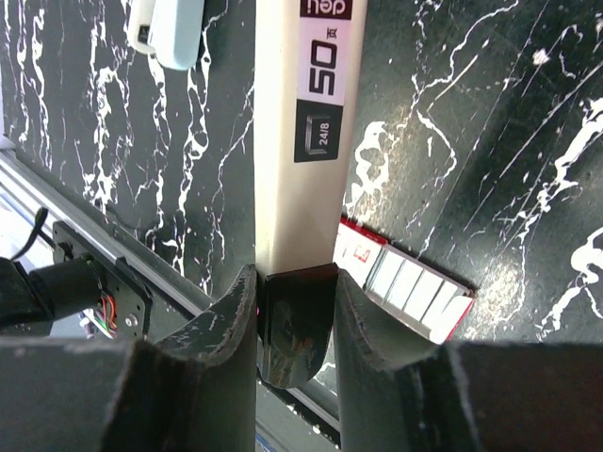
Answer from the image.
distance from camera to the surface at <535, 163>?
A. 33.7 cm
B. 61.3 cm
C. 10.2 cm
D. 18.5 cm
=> D. 18.5 cm
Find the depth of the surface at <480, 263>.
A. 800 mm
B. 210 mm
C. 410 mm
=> B. 210 mm
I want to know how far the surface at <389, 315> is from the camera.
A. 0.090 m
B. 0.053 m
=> A. 0.090 m
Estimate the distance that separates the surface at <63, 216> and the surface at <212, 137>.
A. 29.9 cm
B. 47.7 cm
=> A. 29.9 cm
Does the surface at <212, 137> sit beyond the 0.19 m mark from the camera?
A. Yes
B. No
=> A. Yes
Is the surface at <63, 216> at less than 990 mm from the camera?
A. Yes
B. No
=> A. Yes
